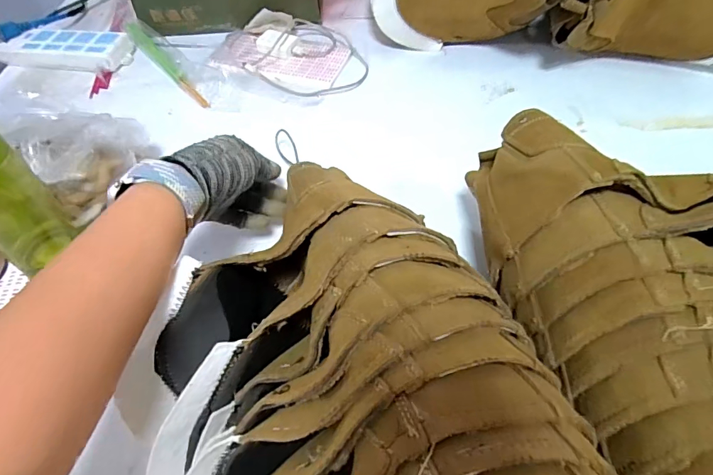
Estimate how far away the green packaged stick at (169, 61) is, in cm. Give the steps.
Edge pixels: (127, 22), (209, 105)
Actual size ≈ 19.1 cm
Apparent size = √((209 - 127)² + (105 - 22)²) = 117 px
Focal length ≈ 440 px
Distance from the camera = focal length · actual size / apparent size = 440 · 19.1 / 117 = 71.8 cm
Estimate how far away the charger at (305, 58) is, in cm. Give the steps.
Edge pixels: (242, 32), (368, 70)
Actual size ≈ 20.4 cm
Apparent size = √((368 - 242)² + (70 - 32)²) = 132 px
Distance from the camera = focal length · actual size / apparent size = 440 · 20.4 / 132 = 68.0 cm
